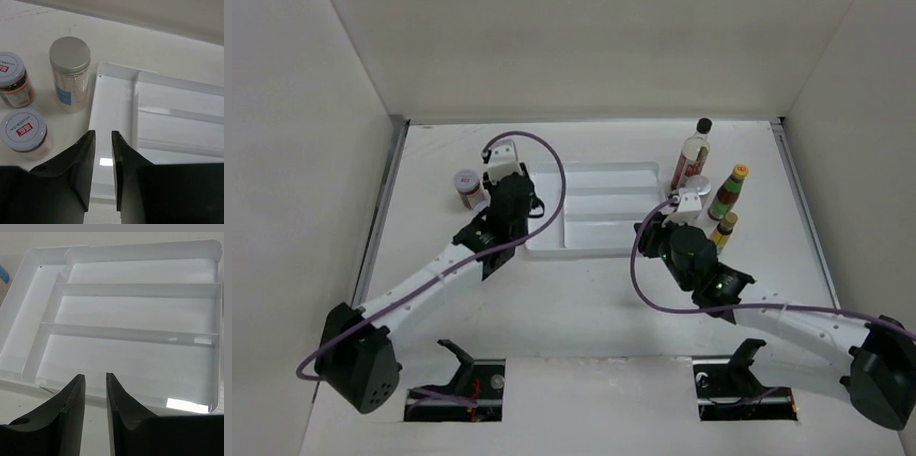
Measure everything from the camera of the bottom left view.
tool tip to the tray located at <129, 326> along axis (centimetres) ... 17.2
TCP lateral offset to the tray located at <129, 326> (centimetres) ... right by 4.9
